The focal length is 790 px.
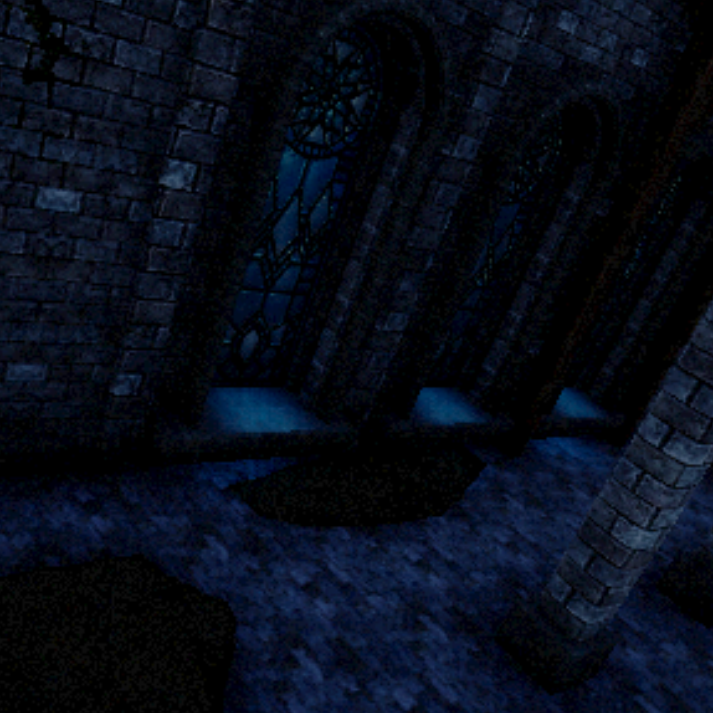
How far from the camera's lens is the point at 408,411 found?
9.63 meters

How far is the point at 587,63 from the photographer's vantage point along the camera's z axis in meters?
9.01

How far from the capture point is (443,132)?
820cm

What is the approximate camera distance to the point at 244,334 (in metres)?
8.36

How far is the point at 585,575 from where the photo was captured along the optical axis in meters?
6.74

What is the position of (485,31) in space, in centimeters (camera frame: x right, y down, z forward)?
(117, -301, 791)

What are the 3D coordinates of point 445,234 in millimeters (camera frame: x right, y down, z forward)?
(939, -1285, 8941)

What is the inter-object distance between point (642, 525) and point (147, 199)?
476 cm

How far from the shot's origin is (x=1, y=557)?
19.5ft

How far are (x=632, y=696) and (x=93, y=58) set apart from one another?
7.03 metres

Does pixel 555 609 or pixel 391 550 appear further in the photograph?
pixel 391 550

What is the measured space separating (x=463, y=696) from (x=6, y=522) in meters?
4.07

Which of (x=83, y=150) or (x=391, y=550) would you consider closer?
(x=83, y=150)

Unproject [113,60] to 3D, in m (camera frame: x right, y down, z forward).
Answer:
(-1.78, -2.10, 5.85)

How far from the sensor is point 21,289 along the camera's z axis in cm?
618

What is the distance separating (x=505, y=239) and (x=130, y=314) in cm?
522

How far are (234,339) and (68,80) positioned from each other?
3.23 metres

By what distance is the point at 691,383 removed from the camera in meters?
6.20

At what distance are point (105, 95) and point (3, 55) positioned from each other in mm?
758

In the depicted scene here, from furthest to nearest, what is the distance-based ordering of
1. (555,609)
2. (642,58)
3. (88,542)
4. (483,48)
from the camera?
(642,58), (483,48), (555,609), (88,542)

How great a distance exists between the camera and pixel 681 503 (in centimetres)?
652

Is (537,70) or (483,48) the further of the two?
(537,70)

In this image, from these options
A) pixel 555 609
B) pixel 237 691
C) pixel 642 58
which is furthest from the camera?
pixel 642 58
